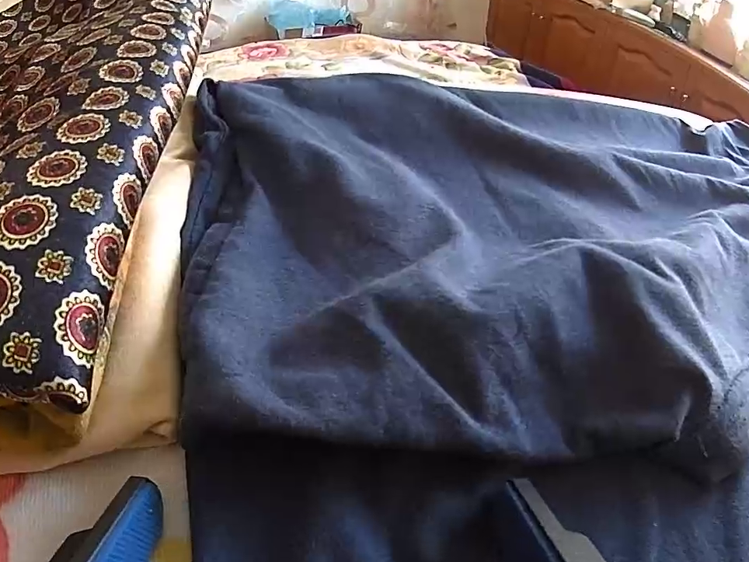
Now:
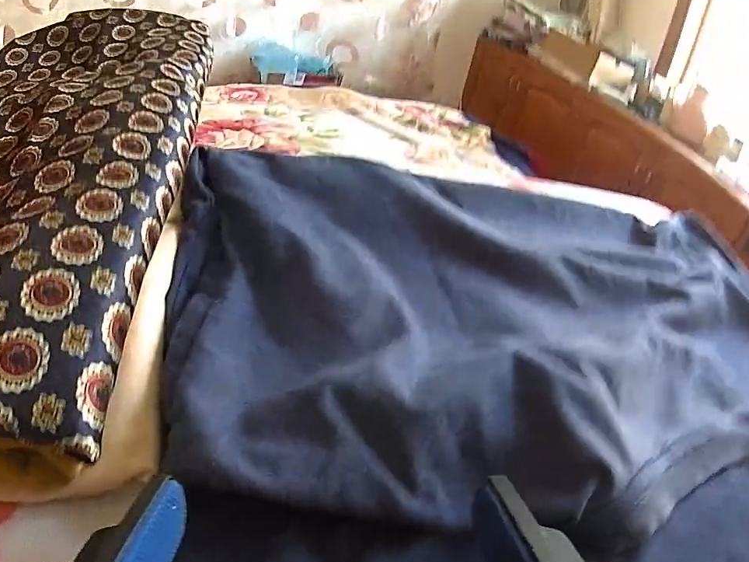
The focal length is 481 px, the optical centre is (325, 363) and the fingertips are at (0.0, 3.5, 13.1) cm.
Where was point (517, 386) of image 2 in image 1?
[591, 286]
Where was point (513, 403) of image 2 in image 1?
[588, 305]
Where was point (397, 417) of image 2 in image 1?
[453, 326]
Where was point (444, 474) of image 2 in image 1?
[517, 392]
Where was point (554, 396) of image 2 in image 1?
[633, 295]
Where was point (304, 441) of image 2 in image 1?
[344, 364]
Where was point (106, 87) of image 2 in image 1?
[94, 29]
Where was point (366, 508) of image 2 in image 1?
[423, 438]
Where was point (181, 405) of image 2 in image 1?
[196, 338]
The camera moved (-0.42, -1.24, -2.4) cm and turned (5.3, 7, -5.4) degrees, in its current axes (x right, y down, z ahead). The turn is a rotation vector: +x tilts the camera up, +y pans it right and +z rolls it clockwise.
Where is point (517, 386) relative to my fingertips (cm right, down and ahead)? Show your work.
In image 1: (591, 286)
Lens distortion: too large to triangulate
Depth ≈ 16.2 cm
Right of the camera ≈ 6.9 cm
Down from the camera ≈ 0.8 cm
From the fingertips = (right, down, depth) − fingertips = (6.9, 0.8, 16.2) − (0.0, 3.5, 13.1) = (6.9, -2.7, 3.1) cm
Between the fingers? no
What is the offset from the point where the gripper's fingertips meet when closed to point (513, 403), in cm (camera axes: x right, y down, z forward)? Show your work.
In image 1: (588, 305)
Lens distortion: too large to triangulate
Depth ≈ 15.9 cm
Right of the camera ≈ 6.6 cm
Down from the camera ≈ 1.4 cm
From the fingertips = (right, down, depth) − fingertips = (6.6, 1.4, 15.9) − (0.0, 3.5, 13.1) = (6.6, -2.1, 2.8) cm
Between the fingers? no
